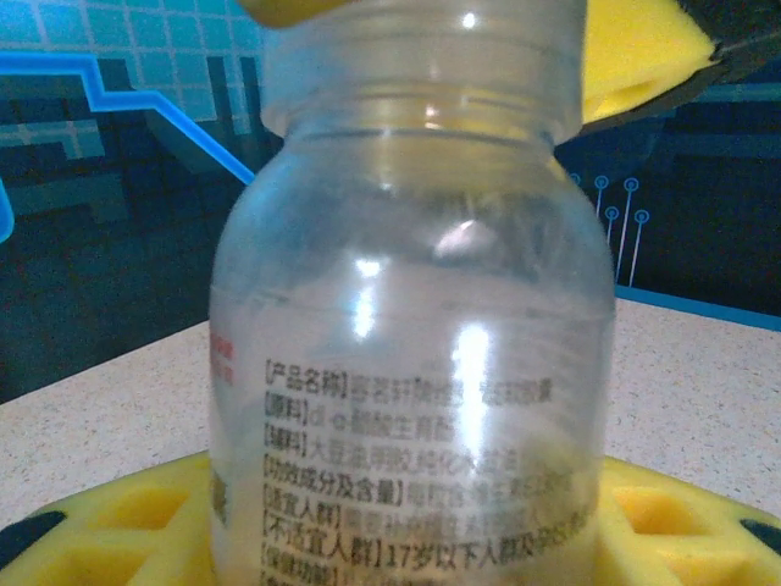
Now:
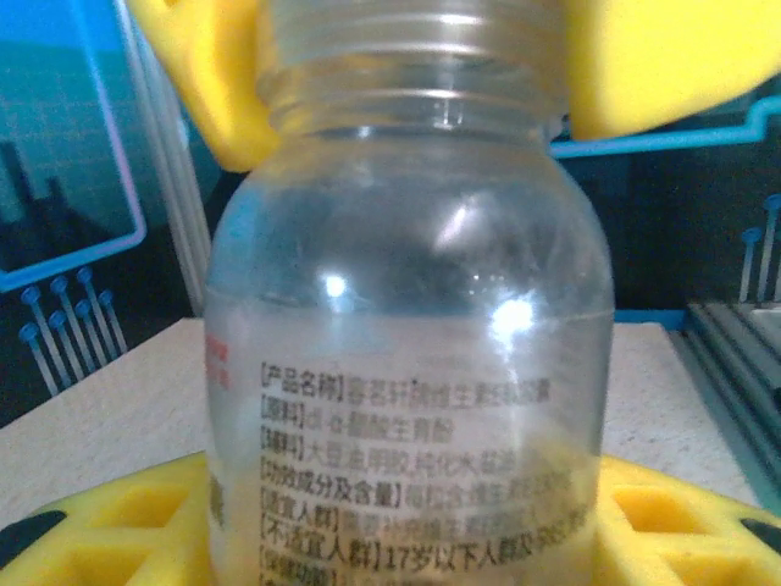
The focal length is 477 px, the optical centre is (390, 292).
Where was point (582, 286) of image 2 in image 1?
moved
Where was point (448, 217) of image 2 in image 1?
moved
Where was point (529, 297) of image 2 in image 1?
moved
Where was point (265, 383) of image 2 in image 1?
moved
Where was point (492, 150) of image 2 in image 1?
moved
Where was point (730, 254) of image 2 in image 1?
out of view
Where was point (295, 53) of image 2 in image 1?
moved
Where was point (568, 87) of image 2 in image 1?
moved
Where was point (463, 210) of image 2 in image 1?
moved
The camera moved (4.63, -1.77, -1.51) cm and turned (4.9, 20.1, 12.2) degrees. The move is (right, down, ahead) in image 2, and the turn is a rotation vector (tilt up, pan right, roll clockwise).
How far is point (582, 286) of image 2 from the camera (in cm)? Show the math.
Match in image 1: it moved, so can't triangulate
Depth ≈ 5.5 cm
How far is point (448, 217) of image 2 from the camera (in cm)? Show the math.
Match in image 1: it moved, so can't triangulate
Depth ≈ 5.0 cm
